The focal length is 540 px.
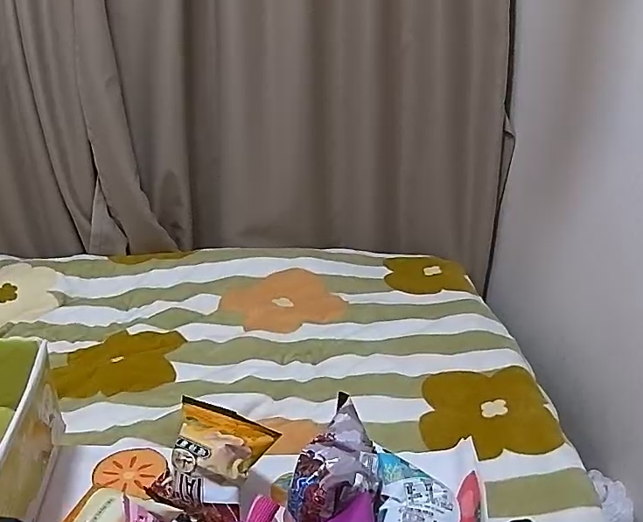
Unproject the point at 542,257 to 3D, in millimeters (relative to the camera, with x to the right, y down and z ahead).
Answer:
(556, -29, 1279)

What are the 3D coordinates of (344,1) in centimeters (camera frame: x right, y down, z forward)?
(7.9, -72.9, 137.4)

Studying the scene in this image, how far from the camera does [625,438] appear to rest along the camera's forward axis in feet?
2.88

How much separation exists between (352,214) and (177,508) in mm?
1281

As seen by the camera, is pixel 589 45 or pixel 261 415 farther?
pixel 589 45

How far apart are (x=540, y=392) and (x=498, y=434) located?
0.17 m

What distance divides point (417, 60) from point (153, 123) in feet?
2.48

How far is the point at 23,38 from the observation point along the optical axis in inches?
48.57

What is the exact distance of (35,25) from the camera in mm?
1237

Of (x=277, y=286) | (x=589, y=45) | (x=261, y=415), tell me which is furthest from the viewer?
(x=277, y=286)

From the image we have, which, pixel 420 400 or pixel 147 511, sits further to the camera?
pixel 420 400

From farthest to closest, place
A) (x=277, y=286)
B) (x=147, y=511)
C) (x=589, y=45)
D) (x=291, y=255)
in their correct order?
1. (x=291, y=255)
2. (x=277, y=286)
3. (x=589, y=45)
4. (x=147, y=511)

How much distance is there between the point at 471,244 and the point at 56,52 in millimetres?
1312

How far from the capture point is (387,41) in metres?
1.43

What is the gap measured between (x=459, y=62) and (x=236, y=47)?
610 millimetres

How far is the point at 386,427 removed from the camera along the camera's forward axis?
2.806 ft

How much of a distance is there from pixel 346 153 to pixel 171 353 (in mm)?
822

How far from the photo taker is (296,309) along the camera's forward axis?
3.979 feet

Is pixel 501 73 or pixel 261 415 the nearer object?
pixel 261 415

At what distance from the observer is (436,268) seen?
4.714 feet

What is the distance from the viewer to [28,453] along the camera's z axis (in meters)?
0.41

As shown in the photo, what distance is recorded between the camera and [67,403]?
862 millimetres

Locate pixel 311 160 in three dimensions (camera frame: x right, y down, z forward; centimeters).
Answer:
(-2.3, -29.1, 153.3)
